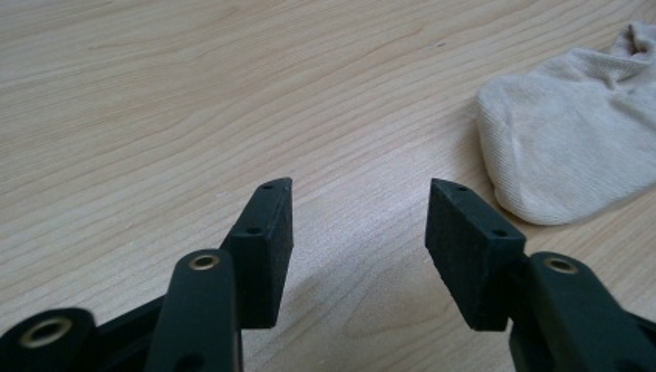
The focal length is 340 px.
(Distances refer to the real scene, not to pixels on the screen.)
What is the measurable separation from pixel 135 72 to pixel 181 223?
4.50 inches

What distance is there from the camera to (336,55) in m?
0.204

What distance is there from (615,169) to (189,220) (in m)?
0.184

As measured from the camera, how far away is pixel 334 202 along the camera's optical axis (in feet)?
0.471

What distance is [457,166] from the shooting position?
15.4cm

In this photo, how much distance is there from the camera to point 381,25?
223mm

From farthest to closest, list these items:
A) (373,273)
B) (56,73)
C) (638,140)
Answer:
(56,73) → (638,140) → (373,273)

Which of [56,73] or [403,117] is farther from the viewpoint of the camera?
[56,73]

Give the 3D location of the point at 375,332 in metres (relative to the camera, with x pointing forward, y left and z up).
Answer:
(0.113, -0.016, -0.049)

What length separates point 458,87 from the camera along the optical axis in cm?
18.6

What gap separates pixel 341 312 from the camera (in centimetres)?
11.7

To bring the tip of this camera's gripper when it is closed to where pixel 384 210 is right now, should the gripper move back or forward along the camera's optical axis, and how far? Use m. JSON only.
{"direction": "forward", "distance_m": 0.027}

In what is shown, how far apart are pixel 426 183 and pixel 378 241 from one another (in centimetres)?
3.6

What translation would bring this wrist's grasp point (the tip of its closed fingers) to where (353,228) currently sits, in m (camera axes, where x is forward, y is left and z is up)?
(0.023, -0.001, -0.010)

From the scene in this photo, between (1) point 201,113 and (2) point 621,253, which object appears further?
(1) point 201,113

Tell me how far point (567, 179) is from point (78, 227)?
208mm

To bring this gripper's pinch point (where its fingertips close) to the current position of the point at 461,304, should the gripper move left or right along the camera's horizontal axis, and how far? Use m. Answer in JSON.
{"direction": "right", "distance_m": 0.023}

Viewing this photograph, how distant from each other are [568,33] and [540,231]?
0.158m

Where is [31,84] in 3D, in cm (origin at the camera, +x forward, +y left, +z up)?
(19.0, 16.9, 5.8)

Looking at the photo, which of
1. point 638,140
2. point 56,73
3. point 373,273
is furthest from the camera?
point 56,73

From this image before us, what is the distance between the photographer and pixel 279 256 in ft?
0.270

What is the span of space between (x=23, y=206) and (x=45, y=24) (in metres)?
0.159

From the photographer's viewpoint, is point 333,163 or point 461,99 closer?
point 333,163

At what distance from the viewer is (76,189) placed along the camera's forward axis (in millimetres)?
147

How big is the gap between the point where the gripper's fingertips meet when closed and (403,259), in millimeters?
32

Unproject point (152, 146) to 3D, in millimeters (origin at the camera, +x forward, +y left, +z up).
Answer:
(162, 85, 19)

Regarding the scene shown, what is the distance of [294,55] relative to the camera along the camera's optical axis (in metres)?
0.205
